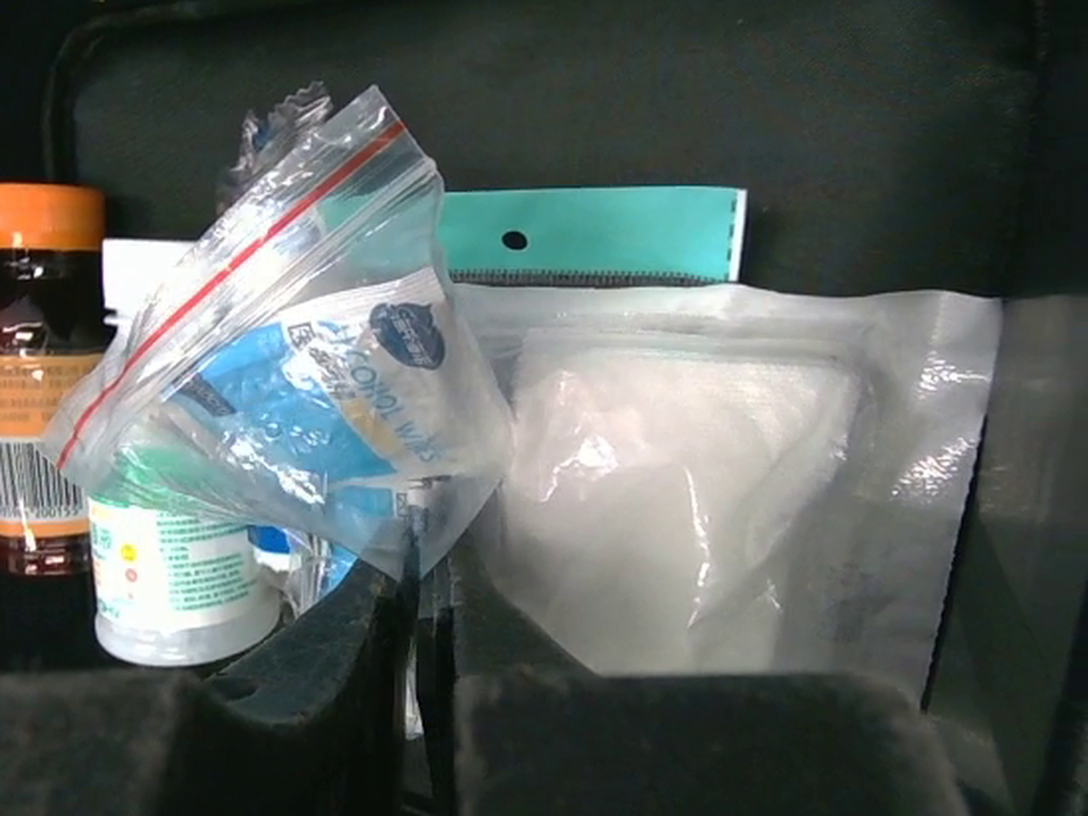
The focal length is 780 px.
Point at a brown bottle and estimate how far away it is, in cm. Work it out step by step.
Position in the image: (42, 339)
Edge pixels: (13, 570), (53, 184)
Size in pixels = √((53 − 13)² + (570 − 184)²) = 388 px
Physical size ≈ 9.9 cm
Depth = focal length × physical size / size in pixels = 780 × 9.9 / 388 = 19.9 cm
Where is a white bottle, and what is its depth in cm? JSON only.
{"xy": [187, 597], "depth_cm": 18.2}
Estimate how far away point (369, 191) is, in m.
0.13
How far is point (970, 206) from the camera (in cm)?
13.2
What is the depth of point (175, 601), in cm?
18.2
